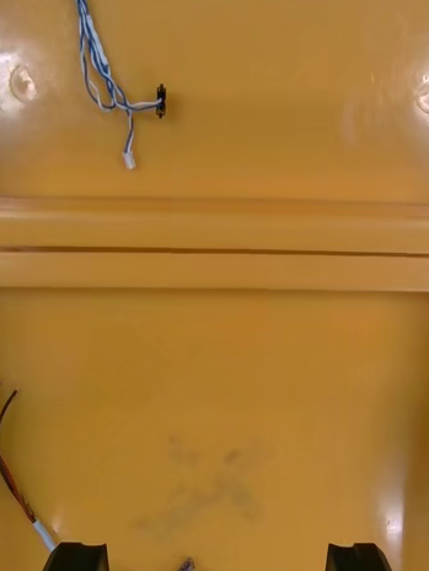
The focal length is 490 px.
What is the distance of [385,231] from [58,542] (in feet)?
0.886

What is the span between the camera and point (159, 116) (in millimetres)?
250

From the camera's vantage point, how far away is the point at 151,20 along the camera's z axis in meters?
0.246

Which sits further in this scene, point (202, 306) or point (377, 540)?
point (377, 540)

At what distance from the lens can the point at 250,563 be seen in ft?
0.990

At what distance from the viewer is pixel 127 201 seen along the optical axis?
261mm

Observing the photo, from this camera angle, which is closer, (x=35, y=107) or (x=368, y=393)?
(x=35, y=107)

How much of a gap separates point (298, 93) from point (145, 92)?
0.077 meters

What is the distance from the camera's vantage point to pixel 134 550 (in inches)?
11.77

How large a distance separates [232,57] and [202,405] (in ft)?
0.618

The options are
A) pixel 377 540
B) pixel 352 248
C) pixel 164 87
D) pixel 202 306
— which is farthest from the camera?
pixel 377 540

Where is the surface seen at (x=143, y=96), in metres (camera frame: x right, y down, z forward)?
(-0.036, -0.095, 0.253)

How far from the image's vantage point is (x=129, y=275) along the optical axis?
20.5cm

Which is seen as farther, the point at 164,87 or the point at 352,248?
the point at 164,87

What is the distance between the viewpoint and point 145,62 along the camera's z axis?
0.820ft

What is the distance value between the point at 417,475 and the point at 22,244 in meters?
0.263

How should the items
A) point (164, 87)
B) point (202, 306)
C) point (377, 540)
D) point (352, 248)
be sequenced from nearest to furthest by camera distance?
point (352, 248) → point (164, 87) → point (202, 306) → point (377, 540)

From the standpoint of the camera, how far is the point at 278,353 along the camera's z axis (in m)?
0.277

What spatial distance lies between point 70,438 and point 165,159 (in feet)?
0.561

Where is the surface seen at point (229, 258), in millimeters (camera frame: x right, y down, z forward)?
(6, -11, 204)

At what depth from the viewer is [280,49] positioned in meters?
0.249

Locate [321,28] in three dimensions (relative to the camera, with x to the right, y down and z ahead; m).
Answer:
(0.053, -0.127, 0.248)

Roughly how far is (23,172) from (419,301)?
22.7cm
